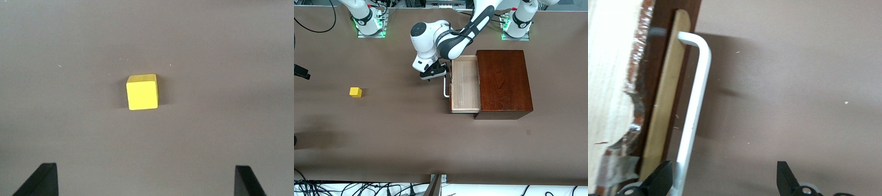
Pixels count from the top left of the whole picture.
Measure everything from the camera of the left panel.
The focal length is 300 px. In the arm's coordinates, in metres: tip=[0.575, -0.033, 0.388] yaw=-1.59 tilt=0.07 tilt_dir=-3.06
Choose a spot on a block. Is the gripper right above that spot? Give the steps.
Block: pixel (142, 92)
Spot straight below the gripper: (159, 56)
Gap right in the picture ~ -0.028 m
Gap up in the picture ~ -0.052 m
Picture right, in the arm's axes = (cos(yaw), sin(yaw)) = (cos(-1.59), sin(-1.59)) = (-0.019, -1.000)
Picture up, in the arm's axes = (-sin(yaw), cos(yaw)) = (1.000, -0.019)
Move = gap right * picture right + gap up * picture up = -0.028 * (-0.019, -1.000) + (-0.052) * (1.000, -0.019) = (-0.051, 0.029) m
New position = tip + move = (0.575, -0.033) + (-0.051, 0.029) = (0.524, -0.004) m
Length of the move = sqrt((-0.051)**2 + 0.029**2) = 0.059 m
Lined up (within 0.02 m)? 0.059 >= 0.02, so no
